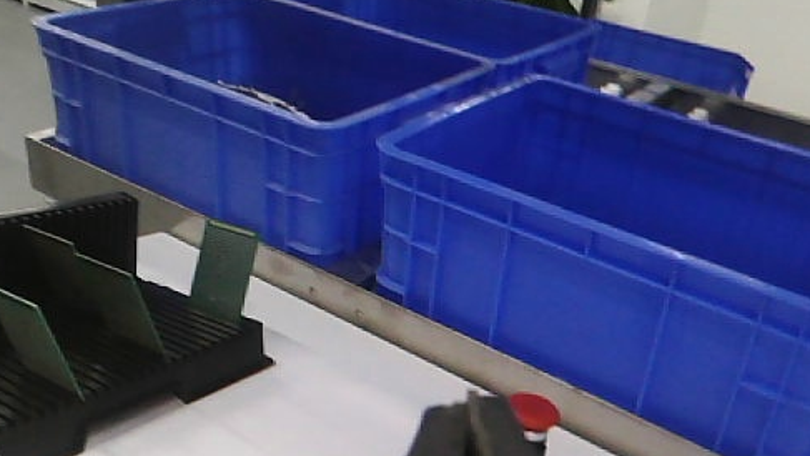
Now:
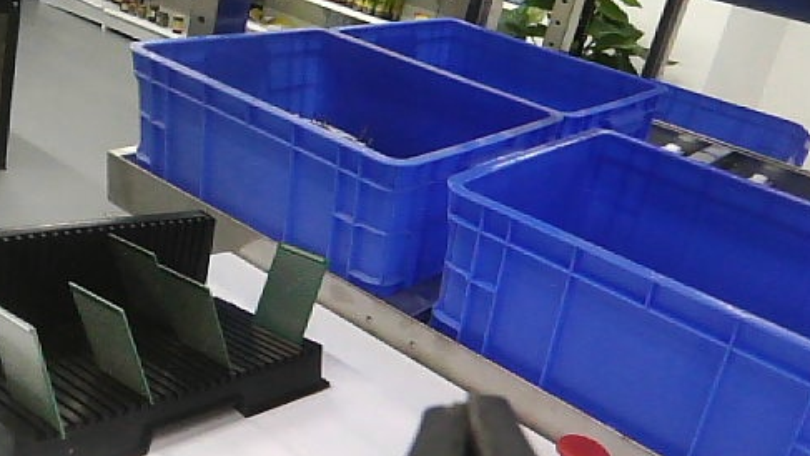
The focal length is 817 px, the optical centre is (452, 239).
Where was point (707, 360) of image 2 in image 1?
[650, 304]
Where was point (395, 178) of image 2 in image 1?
[324, 143]
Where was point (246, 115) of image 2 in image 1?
[163, 87]
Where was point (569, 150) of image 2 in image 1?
[503, 99]
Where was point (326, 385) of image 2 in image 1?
[271, 362]
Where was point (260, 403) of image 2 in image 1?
[201, 388]
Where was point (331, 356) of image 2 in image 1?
[274, 332]
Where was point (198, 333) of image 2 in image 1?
[127, 323]
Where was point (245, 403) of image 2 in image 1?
[184, 389]
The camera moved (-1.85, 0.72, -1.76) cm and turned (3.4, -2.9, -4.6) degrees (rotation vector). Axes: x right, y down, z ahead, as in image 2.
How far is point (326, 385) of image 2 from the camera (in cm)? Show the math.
Same point in image 1: (271, 362)
Lens distortion: small
Without the rotation = (271, 362) rotated by (-3.4, 2.9, 4.6) degrees = (301, 397)
Shift in x = 301 - 326 = -25 px
Pixels from centre = 301 - 452 = -151 px
Depth = (focal length · move right - pixels from centre · move ahead) / shift = (817 · (-1.85) - (-151) · (-1.76)) / (-25) = (-1511.45 - 265.76) / (-25) = -1777.21 / (-25) = 71.1 cm
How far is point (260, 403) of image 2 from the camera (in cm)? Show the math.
Same point in image 1: (201, 388)
Lens distortion: small
Without the rotation = (201, 388) rotated by (-3.4, 2.9, 4.6) degrees = (230, 417)
Shift in x = 230 - 260 = -30 px
Pixels from centre = 230 - 452 = -222 px
Depth = (focal length · move right - pixels from centre · move ahead) / shift = (817 · (-1.85) - (-222) · (-1.76)) / (-30) = (-1511.45 - 390.72) / (-30) = -1902.17 / (-30) = 63.4 cm
